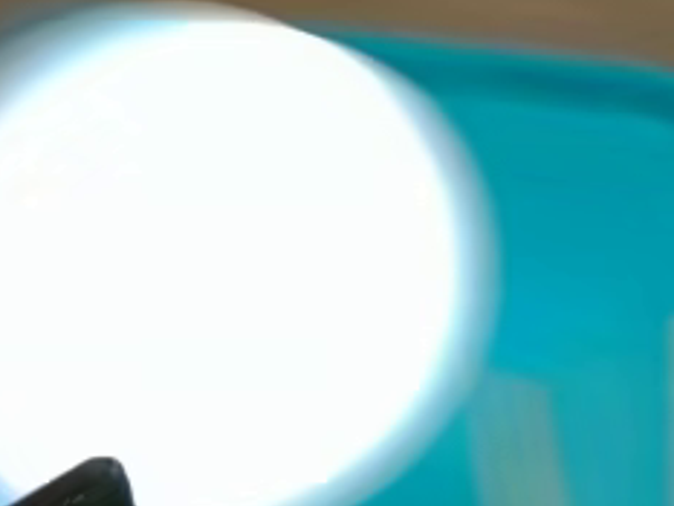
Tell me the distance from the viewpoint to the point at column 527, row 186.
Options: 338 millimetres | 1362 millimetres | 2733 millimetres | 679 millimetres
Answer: 338 millimetres
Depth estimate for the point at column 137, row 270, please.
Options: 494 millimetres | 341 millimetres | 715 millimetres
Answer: 341 millimetres
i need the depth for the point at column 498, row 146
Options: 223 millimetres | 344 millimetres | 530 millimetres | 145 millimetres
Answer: 344 millimetres
